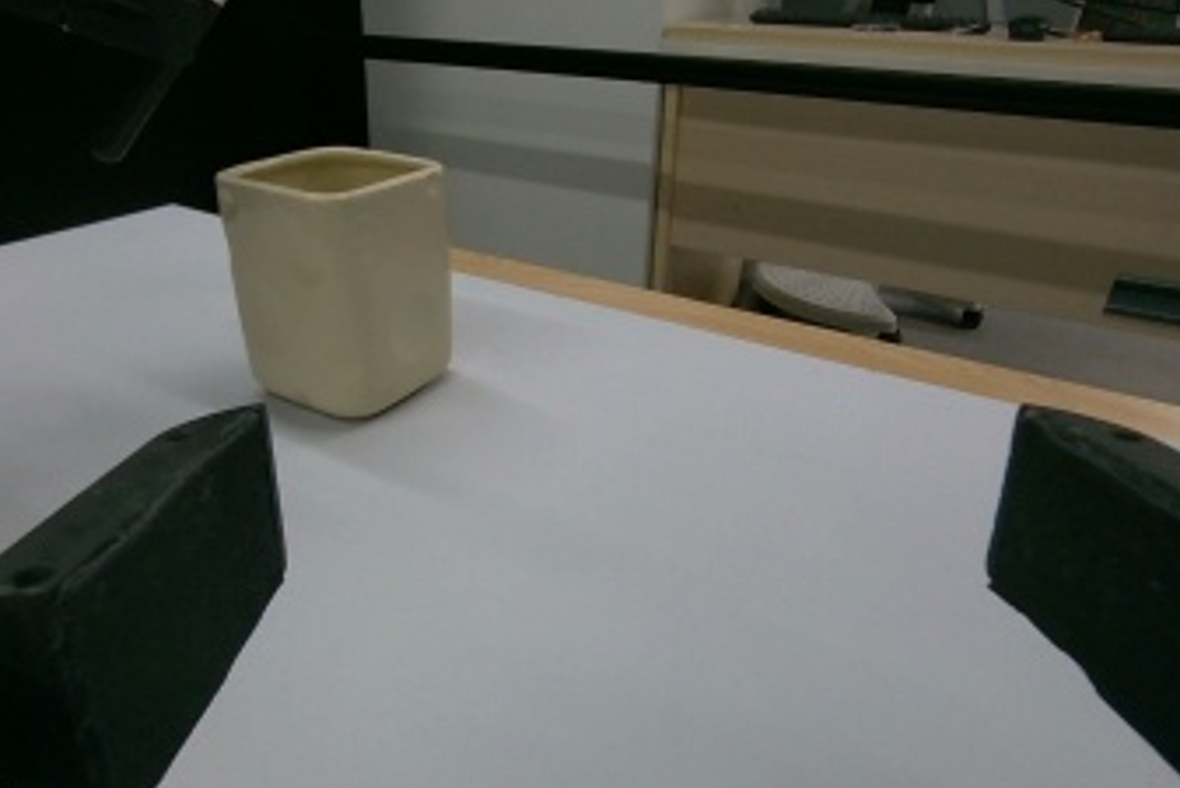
width of the cream ceramic cup at (334,211):
3.8 in
the cream ceramic cup at (334,211) depth value:
11.8 in
